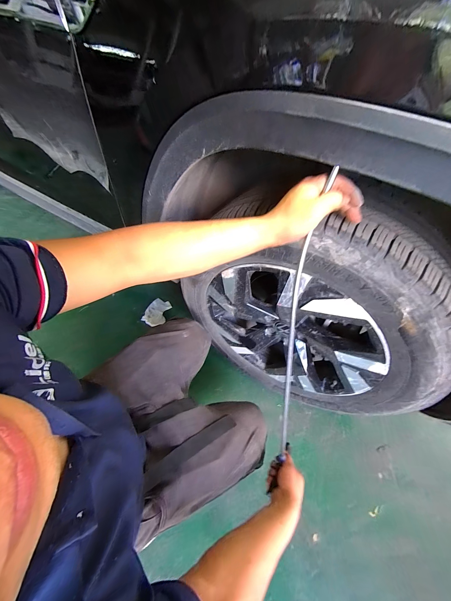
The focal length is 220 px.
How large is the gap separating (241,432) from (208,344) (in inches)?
10.10

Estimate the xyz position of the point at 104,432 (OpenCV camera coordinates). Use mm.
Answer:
(-153, 167, 285)

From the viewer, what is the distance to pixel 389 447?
817 mm

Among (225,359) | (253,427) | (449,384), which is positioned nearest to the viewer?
(449,384)

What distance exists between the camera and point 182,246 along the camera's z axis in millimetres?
347

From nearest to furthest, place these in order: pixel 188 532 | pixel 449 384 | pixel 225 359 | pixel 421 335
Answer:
pixel 421 335
pixel 449 384
pixel 188 532
pixel 225 359

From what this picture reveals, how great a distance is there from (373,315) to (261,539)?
0.455 m

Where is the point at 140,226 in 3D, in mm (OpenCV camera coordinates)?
(-133, -117, 351)

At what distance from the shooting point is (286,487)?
51.8cm

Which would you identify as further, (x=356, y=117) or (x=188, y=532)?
(x=188, y=532)

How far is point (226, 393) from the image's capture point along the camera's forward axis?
89.2cm

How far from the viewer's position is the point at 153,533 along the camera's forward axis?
0.441 meters

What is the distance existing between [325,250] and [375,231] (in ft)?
0.260

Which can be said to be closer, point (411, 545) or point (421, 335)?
point (421, 335)

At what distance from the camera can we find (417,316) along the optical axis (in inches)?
14.99

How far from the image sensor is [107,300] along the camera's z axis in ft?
3.642

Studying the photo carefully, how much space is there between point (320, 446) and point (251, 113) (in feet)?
3.189

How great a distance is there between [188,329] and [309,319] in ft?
1.150

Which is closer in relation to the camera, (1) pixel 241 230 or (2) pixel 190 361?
(1) pixel 241 230

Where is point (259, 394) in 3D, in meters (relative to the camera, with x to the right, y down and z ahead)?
(0.136, 0.380, 0.907)

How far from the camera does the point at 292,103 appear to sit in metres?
0.270

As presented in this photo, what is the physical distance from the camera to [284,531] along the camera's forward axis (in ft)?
1.401

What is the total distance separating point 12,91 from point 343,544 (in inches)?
92.21
